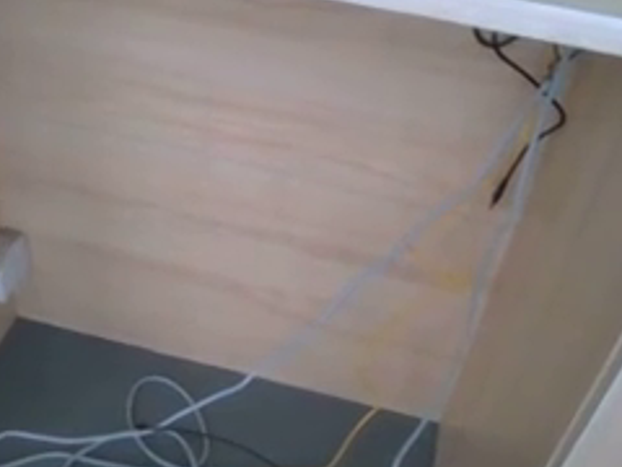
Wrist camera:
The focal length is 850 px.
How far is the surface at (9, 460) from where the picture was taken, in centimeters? about 124.6cm
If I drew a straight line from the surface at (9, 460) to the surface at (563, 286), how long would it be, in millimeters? about 877mm
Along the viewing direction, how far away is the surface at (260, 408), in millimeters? about 1338mm
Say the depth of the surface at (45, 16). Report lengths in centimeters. about 103.0cm
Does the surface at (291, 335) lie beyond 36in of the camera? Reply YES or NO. YES
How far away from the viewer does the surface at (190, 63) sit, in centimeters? about 103.9cm
